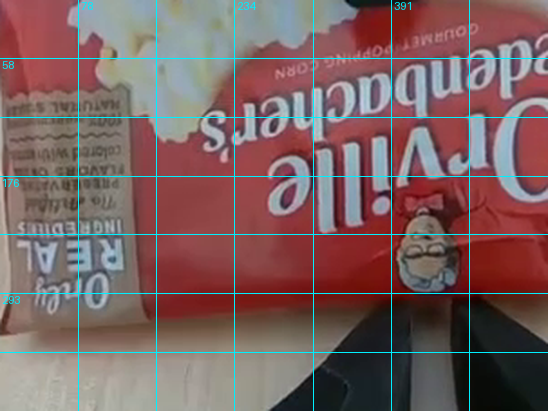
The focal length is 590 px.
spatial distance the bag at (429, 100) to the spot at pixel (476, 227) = 1 in
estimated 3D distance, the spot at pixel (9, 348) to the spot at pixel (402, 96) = 4 in
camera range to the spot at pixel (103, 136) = 4 in
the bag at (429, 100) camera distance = 4 in
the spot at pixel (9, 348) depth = 5 in
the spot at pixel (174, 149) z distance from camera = 4 in
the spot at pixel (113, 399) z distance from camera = 4 in
